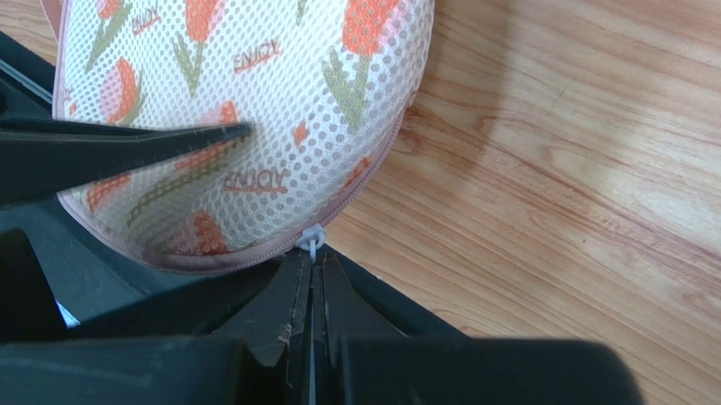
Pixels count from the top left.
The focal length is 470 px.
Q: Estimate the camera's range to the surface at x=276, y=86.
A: 14.0 centimetres
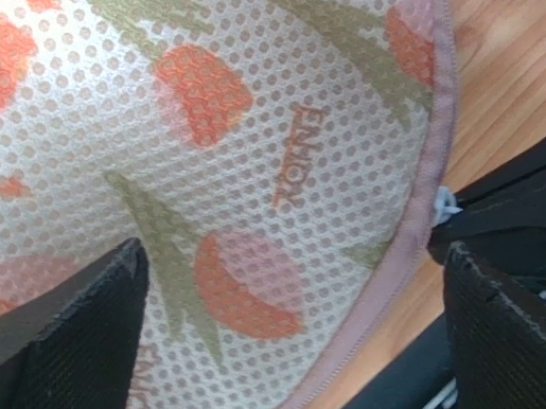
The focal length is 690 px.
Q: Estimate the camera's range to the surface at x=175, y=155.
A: 15.3 centimetres
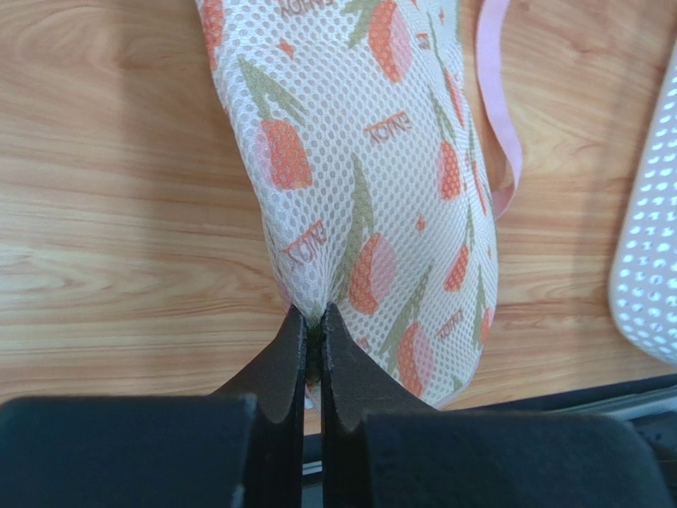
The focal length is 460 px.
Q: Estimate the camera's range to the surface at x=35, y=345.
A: 17.4 centimetres
